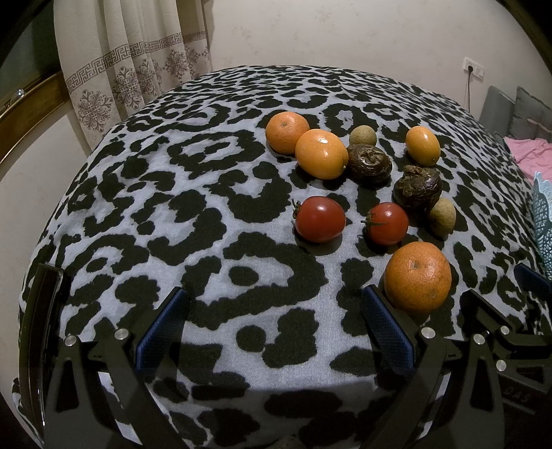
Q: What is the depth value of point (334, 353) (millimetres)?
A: roughly 88 millimetres
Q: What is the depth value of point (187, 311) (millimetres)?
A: roughly 103 millimetres
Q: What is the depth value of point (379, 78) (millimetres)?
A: roughly 347 millimetres
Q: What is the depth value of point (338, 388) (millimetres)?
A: roughly 76 millimetres
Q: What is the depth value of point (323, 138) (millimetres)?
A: roughly 144 millimetres
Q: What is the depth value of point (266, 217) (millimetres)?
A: roughly 141 millimetres
